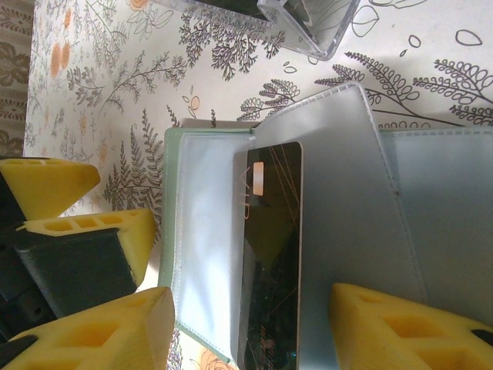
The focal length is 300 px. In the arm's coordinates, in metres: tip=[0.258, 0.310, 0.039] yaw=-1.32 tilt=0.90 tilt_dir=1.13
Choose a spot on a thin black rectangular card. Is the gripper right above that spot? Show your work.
Thin black rectangular card: pixel (269, 254)
Where the gripper would land: (261, 296)
Offset right in the picture ≈ 0.003 m
Offset up in the picture ≈ 0.014 m
Picture right, in the arm's axes = (cos(yaw), sin(yaw)) = (cos(-1.32), sin(-1.32)) = (0.248, -0.969)
Picture up, in the arm's axes = (-sin(yaw), cos(yaw)) = (0.969, 0.248)
Move = offset right · picture right + offset up · picture up = 0.003 · (0.248, -0.969) + 0.014 · (0.969, 0.248) = (0.014, 0.001) m
New position = tip + move = (0.258, 0.310) + (0.014, 0.001) = (0.272, 0.311) m
Distance to move = √(0.014² + 0.001²) = 0.014 m
Lined up (within 0.02 m)? 0.014 < 0.02, so yes
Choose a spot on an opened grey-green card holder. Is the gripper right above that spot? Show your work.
Opened grey-green card holder: pixel (202, 231)
Where the gripper would land: (261, 296)
Offset right in the picture ≈ -0.052 m
Offset up in the picture ≈ 0.018 m
Picture right, in the arm's axes = (cos(yaw), sin(yaw)) = (cos(-1.32), sin(-1.32)) = (0.248, -0.969)
Picture up, in the arm's axes = (-sin(yaw), cos(yaw)) = (0.969, 0.248)
Move = offset right · picture right + offset up · picture up = -0.052 · (0.248, -0.969) + 0.018 · (0.969, 0.248) = (0.005, 0.055) m
New position = tip + move = (0.258, 0.310) + (0.005, 0.055) = (0.263, 0.365) m
Distance to move = √(0.005² + 0.055²) = 0.055 m
Lined up (within 0.02 m)? 0.055 ≥ 0.02, so no
